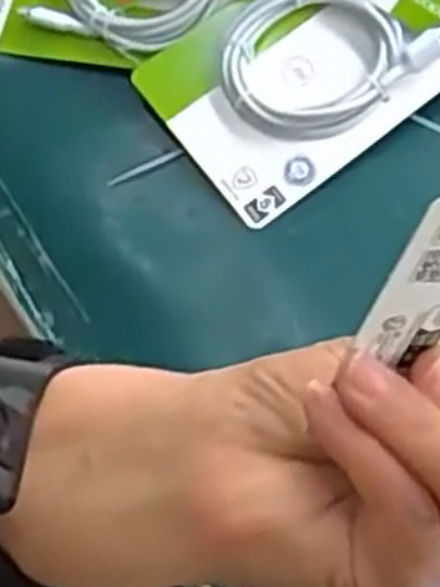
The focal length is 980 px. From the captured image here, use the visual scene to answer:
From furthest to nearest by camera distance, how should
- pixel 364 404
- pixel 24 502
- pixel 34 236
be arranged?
pixel 34 236 → pixel 24 502 → pixel 364 404

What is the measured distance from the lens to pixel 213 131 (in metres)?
0.444

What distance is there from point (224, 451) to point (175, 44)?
238mm

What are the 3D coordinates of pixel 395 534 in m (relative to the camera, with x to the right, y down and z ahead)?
(0.044, 0.059, 0.252)

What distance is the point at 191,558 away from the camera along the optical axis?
287 mm

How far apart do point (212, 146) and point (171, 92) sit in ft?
0.112

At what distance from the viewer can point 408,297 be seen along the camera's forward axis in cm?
22.5

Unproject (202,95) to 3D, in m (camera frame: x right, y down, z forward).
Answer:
(-0.008, -0.091, 0.448)

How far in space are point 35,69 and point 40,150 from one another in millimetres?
46

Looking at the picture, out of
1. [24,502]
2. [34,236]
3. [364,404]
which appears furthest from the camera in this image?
[34,236]

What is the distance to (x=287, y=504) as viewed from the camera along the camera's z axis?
10.67 inches

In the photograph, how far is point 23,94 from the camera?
1.551 ft

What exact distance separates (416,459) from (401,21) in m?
0.253

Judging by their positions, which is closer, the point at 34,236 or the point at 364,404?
the point at 364,404

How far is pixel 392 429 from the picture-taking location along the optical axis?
0.239 m

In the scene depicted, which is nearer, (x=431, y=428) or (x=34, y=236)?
(x=431, y=428)

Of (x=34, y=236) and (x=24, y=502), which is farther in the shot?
(x=34, y=236)

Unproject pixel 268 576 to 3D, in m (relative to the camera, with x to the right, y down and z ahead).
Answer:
(0.014, 0.074, 0.274)

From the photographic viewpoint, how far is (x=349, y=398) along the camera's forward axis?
23.7cm

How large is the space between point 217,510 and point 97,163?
0.709 feet

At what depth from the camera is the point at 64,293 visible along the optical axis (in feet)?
1.454

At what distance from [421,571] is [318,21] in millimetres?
274

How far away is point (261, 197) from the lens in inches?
17.00
